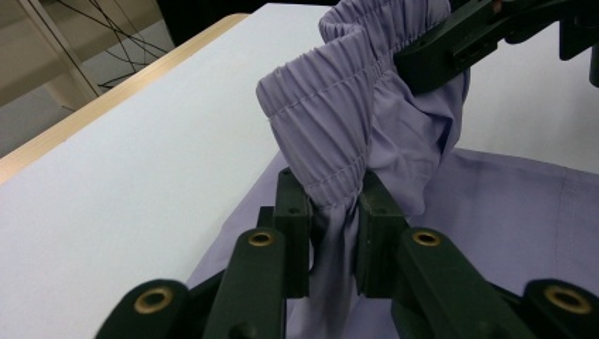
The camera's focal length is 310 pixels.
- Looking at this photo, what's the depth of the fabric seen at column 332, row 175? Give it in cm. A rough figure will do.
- 9 cm, roughly.
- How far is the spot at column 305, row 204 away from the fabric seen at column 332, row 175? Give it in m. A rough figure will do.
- ~0.01 m
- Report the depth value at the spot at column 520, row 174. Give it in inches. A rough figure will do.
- Looks like 8 in.
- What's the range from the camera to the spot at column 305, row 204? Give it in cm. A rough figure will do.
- About 8 cm.
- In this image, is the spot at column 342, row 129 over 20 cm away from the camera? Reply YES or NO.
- NO
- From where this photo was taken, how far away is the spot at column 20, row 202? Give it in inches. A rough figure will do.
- 11 in from the camera.
